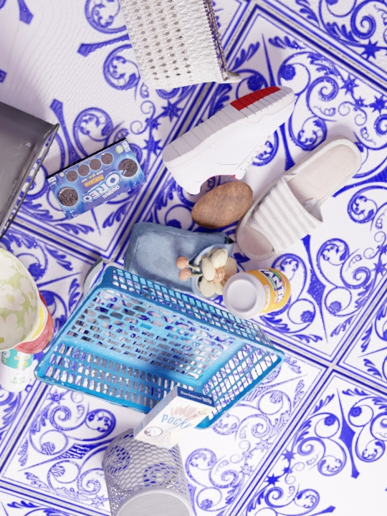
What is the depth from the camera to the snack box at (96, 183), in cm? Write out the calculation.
Opposite edges: (57, 199), (137, 158)
True span across the view ≈ 15.0 cm
Apparent span = √((137 − 57)² + (199 − 158)²) = 90 px
Focal length ≈ 660 px
Distance from the camera = focal length × true span ÷ apparent span = 660 × 15.0 ÷ 90 = 110.0 cm
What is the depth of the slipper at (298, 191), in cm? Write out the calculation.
Opposite edges: (238, 249), (360, 151)
True span across the view ≈ 27.5 cm
Apparent span = √((360 − 238)² + (249 − 151)²) = 156 px
Distance from the camera = focal length × true span ÷ apparent span = 660 × 27.5 ÷ 156 = 116.3 cm
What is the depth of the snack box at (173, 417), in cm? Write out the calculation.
Opposite edges: (148, 443), (199, 393)
True span across the view ≈ 12.8 cm
Apparent span = √((199 − 148)² + (443 − 393)²) = 71 px
Distance from the camera = focal length × true span ÷ apparent span = 660 × 12.8 ÷ 71 = 119.0 cm
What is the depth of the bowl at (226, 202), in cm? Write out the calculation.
Opposite edges: (193, 220), (252, 191)
True span across the view ≈ 11.4 cm
Apparent span = √((252 − 193)² + (220 − 191)²) = 66 px
Distance from the camera = focal length × true span ÷ apparent span = 660 × 11.4 ÷ 66 = 114.0 cm
